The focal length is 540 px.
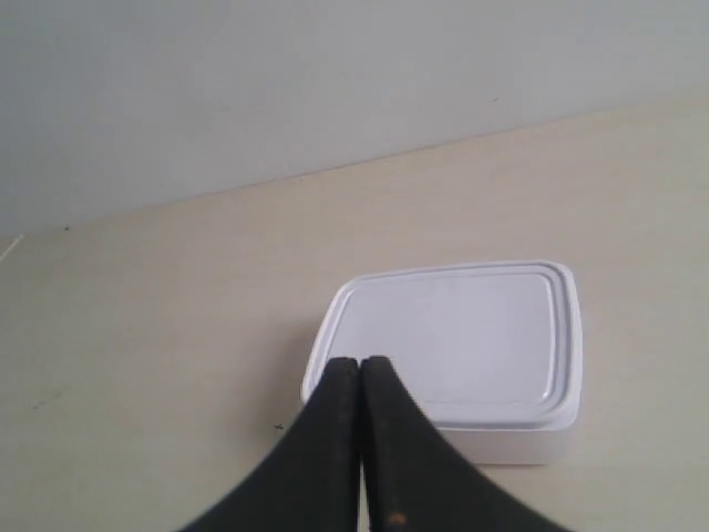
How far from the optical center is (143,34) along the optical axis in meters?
0.644

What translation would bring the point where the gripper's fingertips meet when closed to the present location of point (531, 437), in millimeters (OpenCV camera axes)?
(106, 83, 211)

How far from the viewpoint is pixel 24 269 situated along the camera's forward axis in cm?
88.5

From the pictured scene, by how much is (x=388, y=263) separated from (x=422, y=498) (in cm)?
50.3

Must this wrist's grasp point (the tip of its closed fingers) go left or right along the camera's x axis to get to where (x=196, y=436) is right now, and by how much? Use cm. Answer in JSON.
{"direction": "left", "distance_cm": 14.2}

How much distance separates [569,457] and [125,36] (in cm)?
63.0

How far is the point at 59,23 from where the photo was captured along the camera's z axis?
649 mm

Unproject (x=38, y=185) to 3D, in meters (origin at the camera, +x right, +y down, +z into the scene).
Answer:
(-0.493, -0.091, 0.863)

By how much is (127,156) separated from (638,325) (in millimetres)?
683

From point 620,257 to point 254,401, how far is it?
0.344m

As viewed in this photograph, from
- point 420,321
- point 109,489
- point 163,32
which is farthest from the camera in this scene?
point 163,32

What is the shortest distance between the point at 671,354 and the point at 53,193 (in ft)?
2.829

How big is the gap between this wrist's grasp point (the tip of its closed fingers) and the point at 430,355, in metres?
0.261

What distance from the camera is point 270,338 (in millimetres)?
551

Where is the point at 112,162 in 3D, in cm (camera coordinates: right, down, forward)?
(-35.1, -11.9, 80.2)

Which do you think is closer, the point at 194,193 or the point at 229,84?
the point at 229,84

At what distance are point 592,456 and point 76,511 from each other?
42.6 centimetres

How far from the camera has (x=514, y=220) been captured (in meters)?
0.547

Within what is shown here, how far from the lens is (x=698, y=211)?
46.9 cm

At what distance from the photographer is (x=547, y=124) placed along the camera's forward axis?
2.112 ft

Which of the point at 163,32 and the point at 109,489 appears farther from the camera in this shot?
the point at 163,32

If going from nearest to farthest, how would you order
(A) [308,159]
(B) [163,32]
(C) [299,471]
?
(C) [299,471]
(B) [163,32]
(A) [308,159]

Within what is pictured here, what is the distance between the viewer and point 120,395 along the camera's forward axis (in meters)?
0.574

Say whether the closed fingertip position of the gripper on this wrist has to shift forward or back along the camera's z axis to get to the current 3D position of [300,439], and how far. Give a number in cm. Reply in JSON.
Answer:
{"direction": "back", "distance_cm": 3.7}

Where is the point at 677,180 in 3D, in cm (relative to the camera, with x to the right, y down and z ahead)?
(29.7, -5.9, 50.5)

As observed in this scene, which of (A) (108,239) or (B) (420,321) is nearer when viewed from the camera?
(B) (420,321)

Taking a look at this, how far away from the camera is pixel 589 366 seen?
0.402 metres
